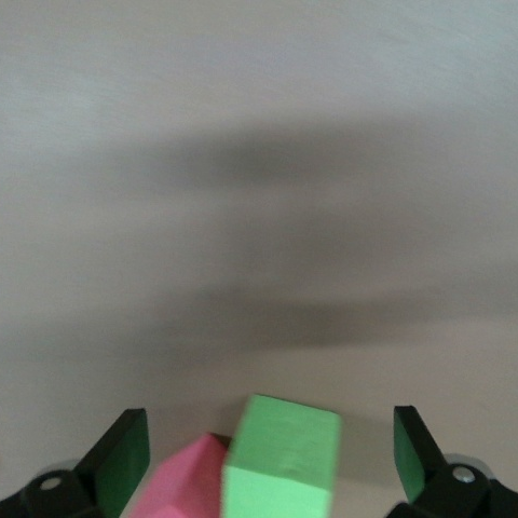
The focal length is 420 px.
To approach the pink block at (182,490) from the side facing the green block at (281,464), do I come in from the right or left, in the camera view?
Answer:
right
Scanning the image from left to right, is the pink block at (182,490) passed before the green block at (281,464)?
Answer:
yes
